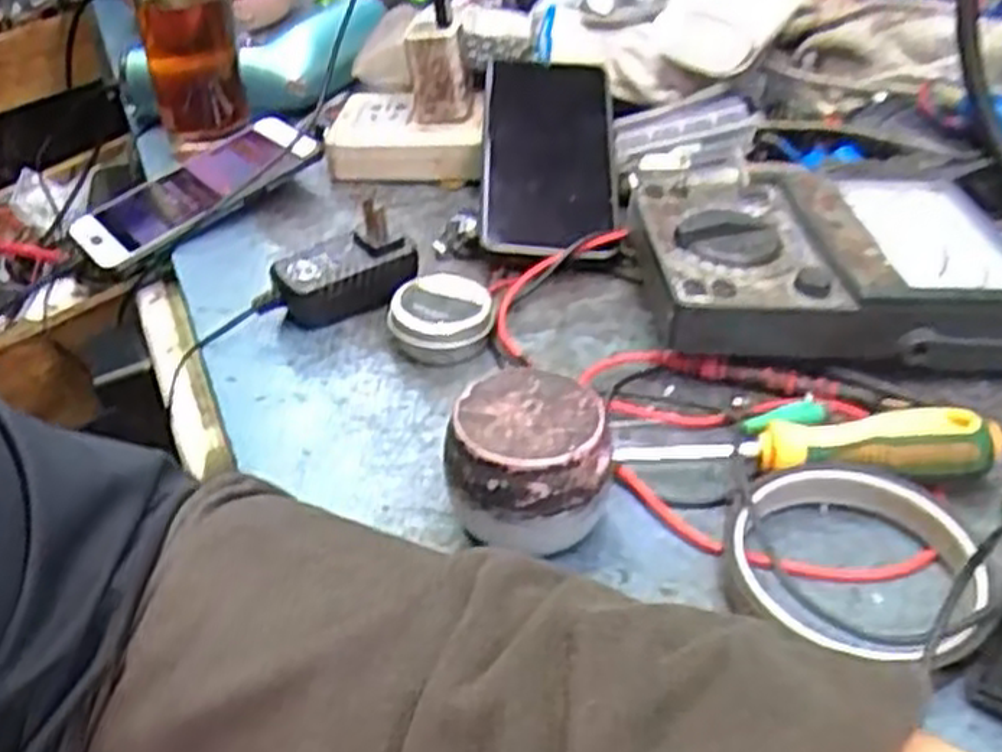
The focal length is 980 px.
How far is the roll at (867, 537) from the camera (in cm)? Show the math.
Endpoints: (725, 548), (975, 548)
Real span: about 9.0 cm
Span in pixels = 975 - 725 = 250 px
Distance from the camera = focal length * real span / span in pixels = 980 * 9.0 / 250 = 35.3 cm
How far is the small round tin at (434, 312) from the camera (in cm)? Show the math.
Endpoints: (387, 313), (493, 313)
Real span: about 5.3 cm
Span in pixels = 493 - 387 = 106 px
Distance from the camera = focal length * real span / span in pixels = 980 * 5.3 / 106 = 49.0 cm
